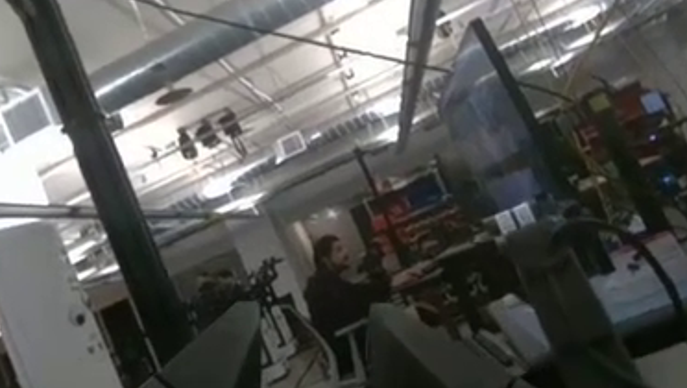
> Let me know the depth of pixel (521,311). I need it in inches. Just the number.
57.2
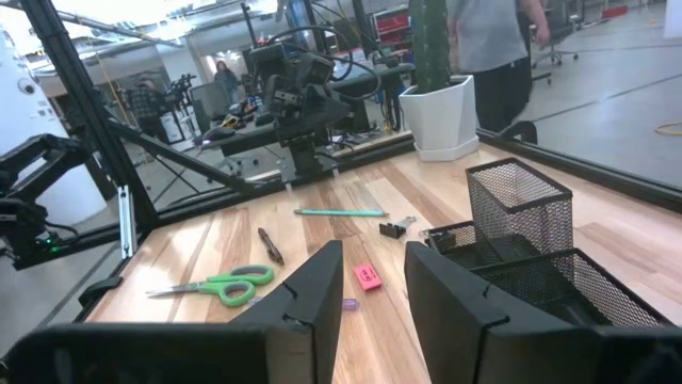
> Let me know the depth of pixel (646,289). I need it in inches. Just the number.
11.5
